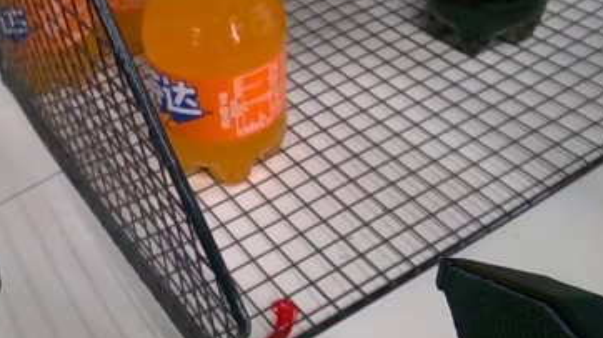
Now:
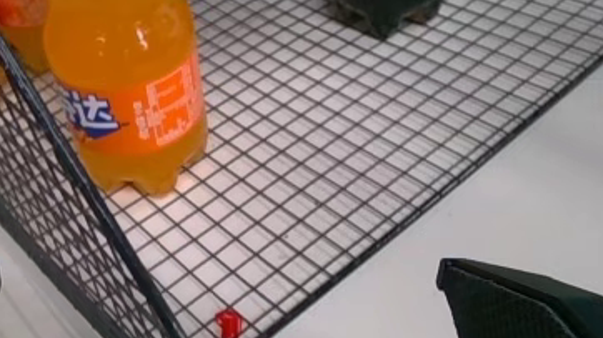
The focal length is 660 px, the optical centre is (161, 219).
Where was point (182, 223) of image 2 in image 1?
[251, 213]
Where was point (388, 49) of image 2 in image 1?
[476, 65]
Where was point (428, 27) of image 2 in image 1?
[521, 47]
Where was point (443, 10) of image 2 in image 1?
[539, 32]
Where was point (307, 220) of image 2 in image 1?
[372, 224]
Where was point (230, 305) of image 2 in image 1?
[288, 296]
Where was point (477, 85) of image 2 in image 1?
[563, 111]
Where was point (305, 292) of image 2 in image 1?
[362, 292]
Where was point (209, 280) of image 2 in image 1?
[270, 270]
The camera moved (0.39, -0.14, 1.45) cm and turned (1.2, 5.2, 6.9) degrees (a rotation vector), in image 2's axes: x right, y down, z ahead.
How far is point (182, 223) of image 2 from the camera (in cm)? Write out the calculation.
Same point in image 1: (251, 213)
Lens distortion: small
Corrected for the turn = (251, 213) rotated by (-1.2, -5.2, -6.9) degrees = (190, 220)
Shift in x = 190 - 182 = 8 px, too small to triangulate
Estimated depth ≈ 28.7 cm
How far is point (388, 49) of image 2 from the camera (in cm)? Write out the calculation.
Same point in image 1: (476, 65)
Lens distortion: small
Corrected for the turn = (476, 65) rotated by (-1.2, -5.2, -6.9) degrees = (385, 53)
Shift in y = 53 - 49 = 4 px, too small to triangulate
Estimated depth ≈ 34.2 cm
